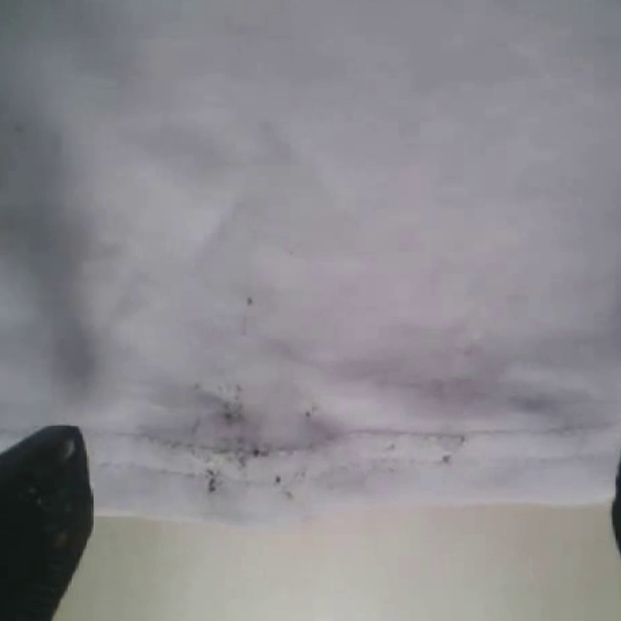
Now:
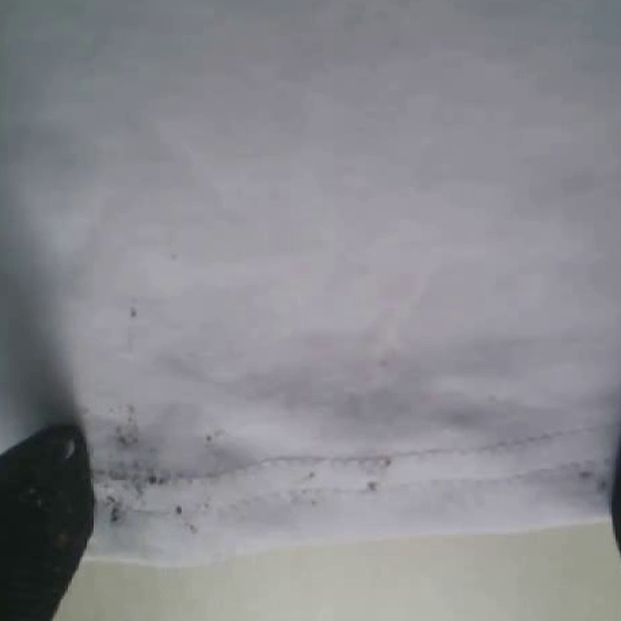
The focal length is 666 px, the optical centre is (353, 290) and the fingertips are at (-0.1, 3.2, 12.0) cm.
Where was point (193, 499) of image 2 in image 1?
[291, 469]
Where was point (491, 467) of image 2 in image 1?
[555, 447]
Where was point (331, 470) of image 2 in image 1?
[410, 443]
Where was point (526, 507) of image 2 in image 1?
[583, 484]
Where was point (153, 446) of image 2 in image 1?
[256, 422]
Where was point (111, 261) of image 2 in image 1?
[234, 253]
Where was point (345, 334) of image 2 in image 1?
[435, 325]
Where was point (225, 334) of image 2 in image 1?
[330, 322]
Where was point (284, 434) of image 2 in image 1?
[373, 411]
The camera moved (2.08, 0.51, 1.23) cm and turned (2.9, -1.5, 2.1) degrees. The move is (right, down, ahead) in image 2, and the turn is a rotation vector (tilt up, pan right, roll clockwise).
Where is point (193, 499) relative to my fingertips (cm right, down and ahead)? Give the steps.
In image 1: (291, 469)
Lens distortion: small
Corrected for the turn = (291, 469) rotated by (-2.9, 1.5, -2.1) degrees = (315, 507)
Shift in x = 315 - 193 = 122 px
Pixels from centre = 315 - 353 = -38 px
Depth = (focal length * move right - pixels from centre * move ahead) / shift = (666 * 2.08 - (-38) * 1.23) / 122 = (1385.28 - (-46.74)) / 122 = 1432.02 / 122 = 11.7 cm
Right of the camera = (x - centre x) * depth / focal length = (193 - 353) * 11.7 / 666 = -2.8 cm
Down from the camera = (y - centre y) * depth / focal length = (499 - 290) * 11.7 / 666 = 3.7 cm
From the fingertips = (right, down, depth) - fingertips = (-2.8, 3.7, 11.7) - (-0.1, 3.2, 12.0) = (-2.7, 0.5, -0.3) cm
Would the fingertips close on that exact spot? maybe
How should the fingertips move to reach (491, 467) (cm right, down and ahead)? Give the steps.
In image 1: (555, 447)
Lens distortion: small
Corrected for the turn = (555, 447) rotated by (-2.9, 1.5, -2.1) degrees = (583, 477)
Shift in x = 583 - 491 = 92 px
Pixels from centre = 583 - 353 = 230 px
Depth = (focal length * move right - pixels from centre * move ahead) / shift = (666 * 2.08 - 230 * 1.23) / 92 = (1385.28 - 282.9) / 92 = 1102.38 / 92 = 12.0 cm
Right of the camera = (x - centre x) * depth / focal length = (491 - 353) * 12.0 / 666 = 2.5 cm
Down from the camera = (y - centre y) * depth / focal length = (467 - 290) * 12.0 / 666 = 3.2 cm
From the fingertips = (right, down, depth) - fingertips = (2.5, 3.2, 12.0) - (-0.1, 3.2, 12.0) = (2.6, 0.0, 0.0) cm
Would the fingertips close on that exact spot? maybe
